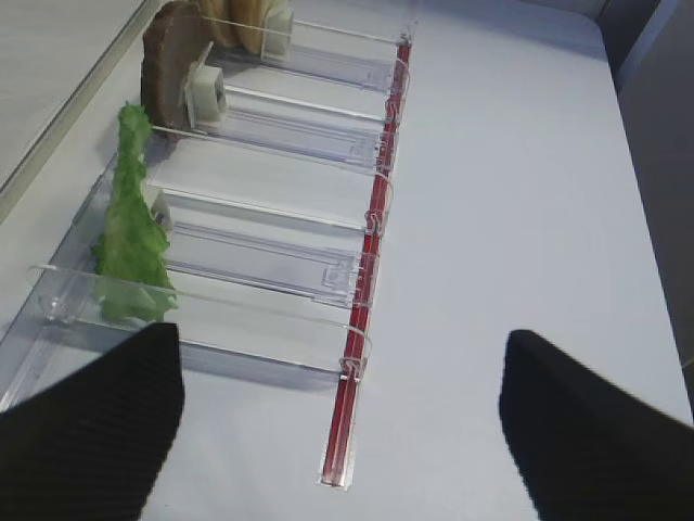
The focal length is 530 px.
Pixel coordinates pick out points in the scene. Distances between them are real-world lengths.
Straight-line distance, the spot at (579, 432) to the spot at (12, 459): 82 mm.
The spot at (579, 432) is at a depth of 88 mm.
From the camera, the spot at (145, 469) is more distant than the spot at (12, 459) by 39 mm.
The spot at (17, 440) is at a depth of 69 mm.
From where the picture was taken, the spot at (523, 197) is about 403 mm away.
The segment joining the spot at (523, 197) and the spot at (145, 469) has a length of 354 mm.
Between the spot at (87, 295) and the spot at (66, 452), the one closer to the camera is the spot at (66, 452).
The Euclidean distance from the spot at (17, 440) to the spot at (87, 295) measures 260 mm.
